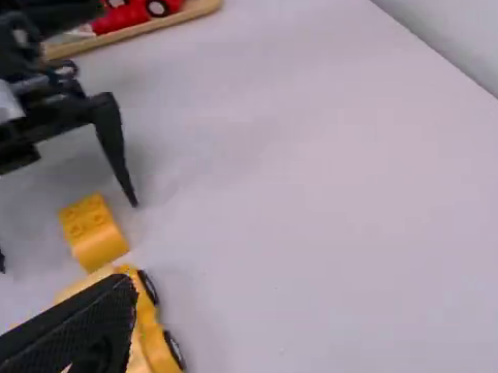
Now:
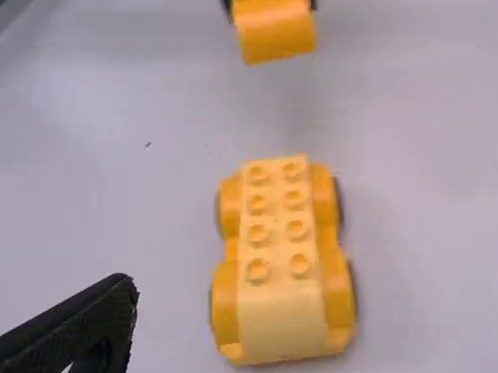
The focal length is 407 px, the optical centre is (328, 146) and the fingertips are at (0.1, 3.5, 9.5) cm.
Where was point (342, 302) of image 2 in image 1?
[166, 364]
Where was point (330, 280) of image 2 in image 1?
[152, 354]
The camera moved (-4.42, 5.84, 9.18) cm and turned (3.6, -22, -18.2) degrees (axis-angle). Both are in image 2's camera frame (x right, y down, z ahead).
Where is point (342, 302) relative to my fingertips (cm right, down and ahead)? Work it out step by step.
Same point in image 1: (166, 364)
Lens distortion: small
With the camera's turn undone = (166, 364) rotated by (-3.6, 22, 18.2) degrees = (267, 340)
Disparity in x = 267 - 342 = -75 px
Pixels from centre = 267 - 328 = -61 px
Depth = (focal length · move right - pixels from centre · move ahead) / disparity = (407 · (-4.42) - (-61) · 9.18) / (-75) = (-1798.94 - (-559.98)) / (-75) = -1238.96 / (-75) = 16.5 cm
Right of the camera = (x - centre x) · depth / focal length = (342 - 328) · 16.5 / 407 = 0.6 cm
Down from the camera = (y - centre y) · depth / focal length = (302 - 146) · 16.5 / 407 = 6.3 cm
From the fingertips = (right, down, depth) - fingertips = (0.6, 6.3, 16.5) - (0.1, 3.5, 9.5) = (0.5, 2.8, 7.0) cm
Between the fingers? no
